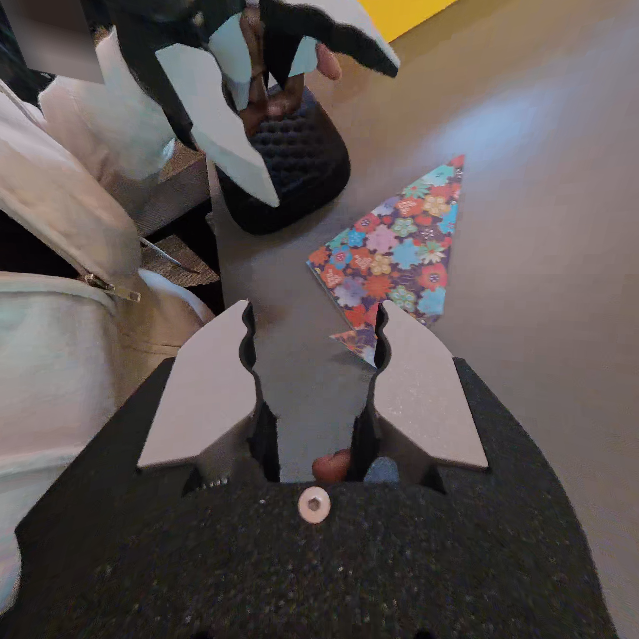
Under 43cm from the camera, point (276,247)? yes
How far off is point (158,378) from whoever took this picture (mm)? ~82mm
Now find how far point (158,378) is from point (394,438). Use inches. ~2.8in
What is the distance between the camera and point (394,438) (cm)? ~6.8cm
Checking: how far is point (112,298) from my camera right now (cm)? ~19.9cm
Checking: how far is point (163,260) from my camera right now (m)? ~1.421m
